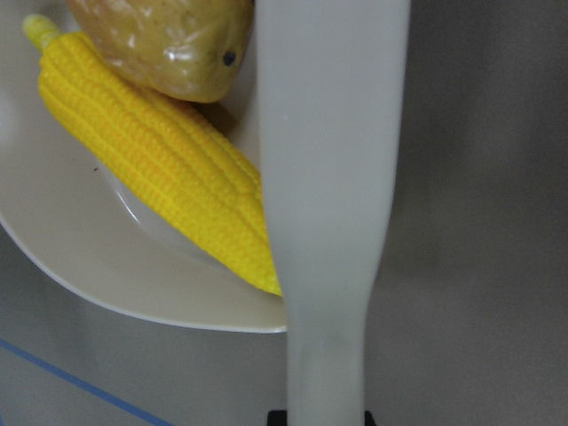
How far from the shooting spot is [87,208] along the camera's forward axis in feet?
0.767

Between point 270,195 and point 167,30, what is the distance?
0.264 feet

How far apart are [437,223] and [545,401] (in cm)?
9.1

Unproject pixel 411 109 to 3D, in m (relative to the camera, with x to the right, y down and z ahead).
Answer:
(0.051, -0.041, 0.165)

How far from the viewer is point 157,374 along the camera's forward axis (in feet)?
0.996

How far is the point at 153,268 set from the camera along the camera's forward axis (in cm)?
22.5

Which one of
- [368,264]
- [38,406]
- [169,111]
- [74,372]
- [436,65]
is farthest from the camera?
[38,406]

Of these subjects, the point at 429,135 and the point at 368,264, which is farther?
the point at 429,135

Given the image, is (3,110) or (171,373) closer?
(3,110)

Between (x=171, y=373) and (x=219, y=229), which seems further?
(x=171, y=373)

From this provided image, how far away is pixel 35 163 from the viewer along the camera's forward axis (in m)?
0.223

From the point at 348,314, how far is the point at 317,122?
0.173 feet

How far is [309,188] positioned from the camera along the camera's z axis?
0.333 ft

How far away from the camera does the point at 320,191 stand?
101 millimetres

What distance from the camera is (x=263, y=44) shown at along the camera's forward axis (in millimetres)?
97

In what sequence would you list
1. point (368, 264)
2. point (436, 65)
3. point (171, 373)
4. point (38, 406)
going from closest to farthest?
point (368, 264) < point (436, 65) < point (171, 373) < point (38, 406)

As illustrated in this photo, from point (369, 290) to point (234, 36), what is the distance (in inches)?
4.14

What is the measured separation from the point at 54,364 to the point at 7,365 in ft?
0.305

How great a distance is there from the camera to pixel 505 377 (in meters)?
0.181

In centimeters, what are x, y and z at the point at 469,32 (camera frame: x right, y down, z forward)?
(6.7, -6.5, 14.9)

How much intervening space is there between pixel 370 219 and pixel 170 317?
5.04 inches

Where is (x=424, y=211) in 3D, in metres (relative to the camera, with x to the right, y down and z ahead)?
(0.060, 0.000, 0.175)

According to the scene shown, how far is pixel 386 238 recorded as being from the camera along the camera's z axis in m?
0.188
